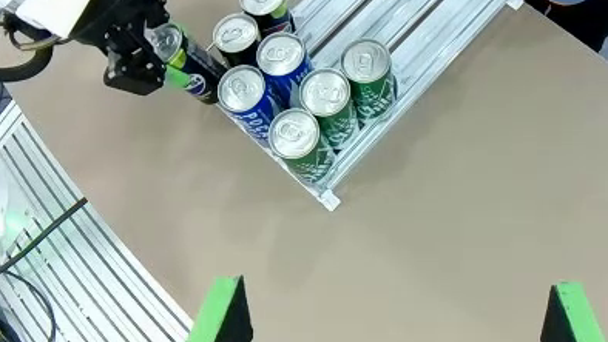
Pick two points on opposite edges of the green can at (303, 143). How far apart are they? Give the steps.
Real size ≈ 4.6 cm
Edge pixels: (284, 161), (318, 130)
Size in pixels = √((318 − 284)² + (161 − 130)²) = 46 px
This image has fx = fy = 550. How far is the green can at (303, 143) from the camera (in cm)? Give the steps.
Distance = focal length × real size ÷ size in pixels = 550 × 4.6 ÷ 46 = 55.0 cm
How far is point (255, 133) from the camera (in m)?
0.626
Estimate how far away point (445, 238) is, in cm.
63.8
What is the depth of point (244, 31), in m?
0.596
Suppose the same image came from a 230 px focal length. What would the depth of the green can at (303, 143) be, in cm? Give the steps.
Distance = focal length × real size ÷ size in pixels = 230 × 4.6 ÷ 46 = 23.0 cm
